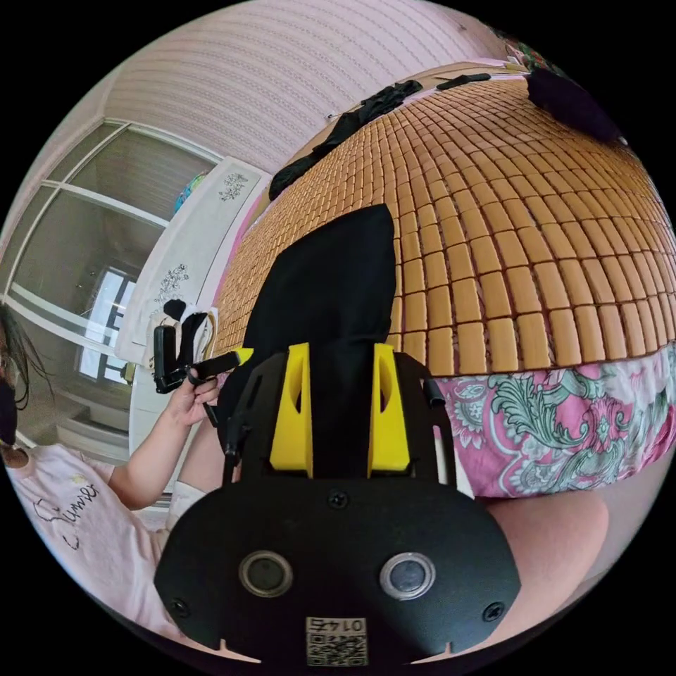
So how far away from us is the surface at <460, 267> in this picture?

The depth is 14.6cm.

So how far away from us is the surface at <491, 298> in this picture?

The depth is 12.3cm.

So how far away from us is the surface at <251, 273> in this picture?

The depth is 59.4cm.

